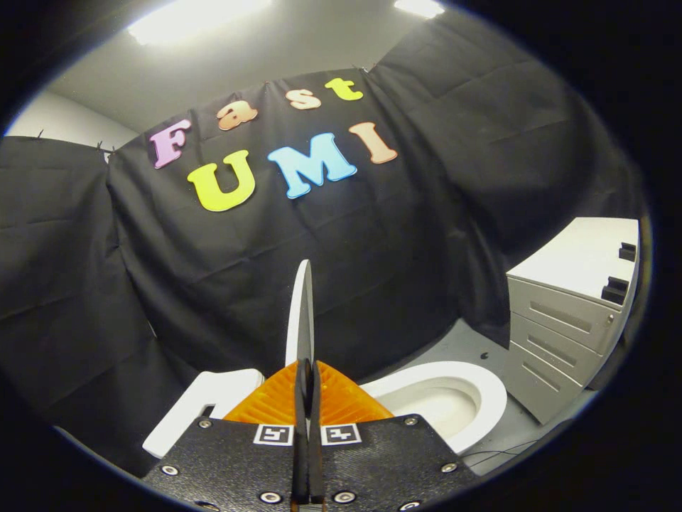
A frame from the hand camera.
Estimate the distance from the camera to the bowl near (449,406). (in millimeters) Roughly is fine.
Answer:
350
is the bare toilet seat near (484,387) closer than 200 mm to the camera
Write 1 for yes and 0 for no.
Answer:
0
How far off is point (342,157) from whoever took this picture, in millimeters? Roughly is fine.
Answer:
1086
